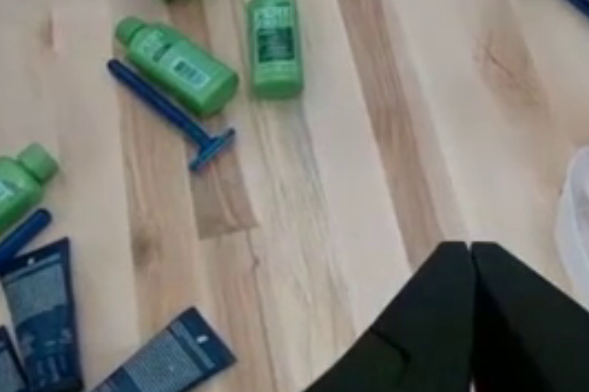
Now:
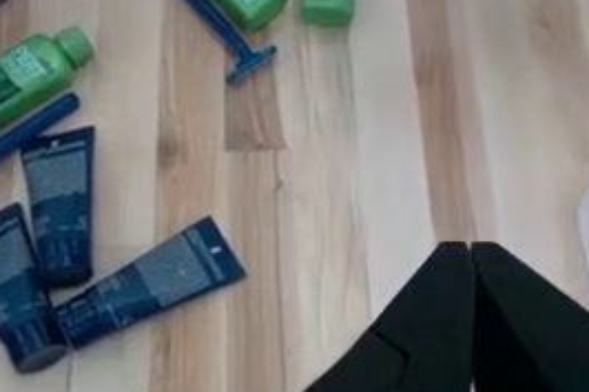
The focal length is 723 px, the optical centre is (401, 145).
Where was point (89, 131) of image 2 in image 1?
[63, 243]
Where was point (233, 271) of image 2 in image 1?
[223, 357]
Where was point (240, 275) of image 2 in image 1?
[230, 361]
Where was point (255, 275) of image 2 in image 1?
[246, 358]
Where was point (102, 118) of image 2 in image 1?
[74, 228]
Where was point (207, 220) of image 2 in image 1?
[190, 310]
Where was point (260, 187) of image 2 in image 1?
[237, 268]
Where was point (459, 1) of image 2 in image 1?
[405, 51]
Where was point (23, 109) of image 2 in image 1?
out of view
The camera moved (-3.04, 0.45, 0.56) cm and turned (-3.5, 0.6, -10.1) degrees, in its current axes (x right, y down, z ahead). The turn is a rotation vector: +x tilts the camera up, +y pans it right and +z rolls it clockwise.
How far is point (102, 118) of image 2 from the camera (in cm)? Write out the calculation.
Same point in image 1: (74, 228)
Lens distortion: small
Corrected for the turn = (74, 228) rotated by (3.5, -0.6, 10.1) degrees = (60, 125)
Shift in x = 60 - 102 = -42 px
Pixels from centre = 60 - 401 = -341 px
Depth = (focal length × move right - pixels from centre × move ahead) / shift = (723 × (-3.04) - (-341) × 0.56) / (-42) = (-2197.92 - (-190.96)) / (-42) = -2006.96 / (-42) = 47.8 cm
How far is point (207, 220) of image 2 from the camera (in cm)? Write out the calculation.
Same point in image 1: (190, 310)
Lens distortion: small
Corrected for the turn = (190, 310) rotated by (3.5, -0.6, 10.1) degrees = (162, 225)
Shift in x = 162 - 207 = -45 px
Pixels from centre = 162 - 401 = -239 px
Depth = (focal length × move right - pixels from centre × move ahead) / shift = (723 × (-3.04) - (-239) × 0.56) / (-45) = (-2197.92 - (-133.84)) / (-45) = -2064.08 / (-45) = 45.9 cm
